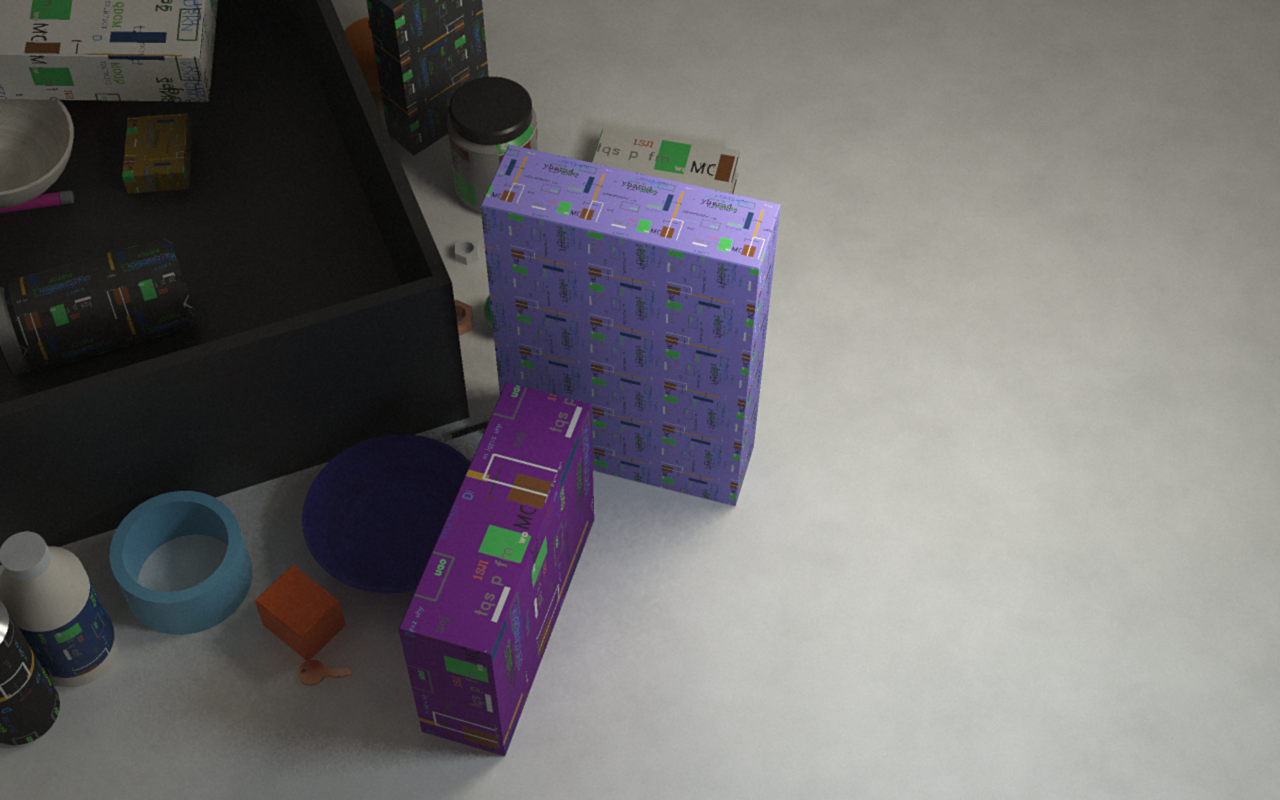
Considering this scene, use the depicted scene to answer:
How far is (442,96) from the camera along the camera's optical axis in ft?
4.975

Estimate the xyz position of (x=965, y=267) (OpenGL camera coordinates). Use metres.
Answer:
(0.276, 0.112, -1.471)

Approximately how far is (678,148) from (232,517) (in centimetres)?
51.0

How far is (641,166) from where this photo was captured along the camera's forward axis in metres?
1.495

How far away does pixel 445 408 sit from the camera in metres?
1.357

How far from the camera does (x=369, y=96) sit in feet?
4.416

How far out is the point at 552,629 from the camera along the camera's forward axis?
4.158 ft

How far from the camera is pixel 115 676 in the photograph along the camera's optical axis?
1247mm

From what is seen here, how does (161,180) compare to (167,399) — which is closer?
(167,399)

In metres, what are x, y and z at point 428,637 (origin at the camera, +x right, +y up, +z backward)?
(-0.133, -0.150, -1.093)

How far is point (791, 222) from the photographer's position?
1.499 meters

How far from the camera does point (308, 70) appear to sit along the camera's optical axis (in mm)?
1597

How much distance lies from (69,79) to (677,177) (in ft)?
1.702

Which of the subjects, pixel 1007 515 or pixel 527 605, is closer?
pixel 527 605

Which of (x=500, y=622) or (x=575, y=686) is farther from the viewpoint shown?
(x=575, y=686)

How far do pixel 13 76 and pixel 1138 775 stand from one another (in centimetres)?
105.0

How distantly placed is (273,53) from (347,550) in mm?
547
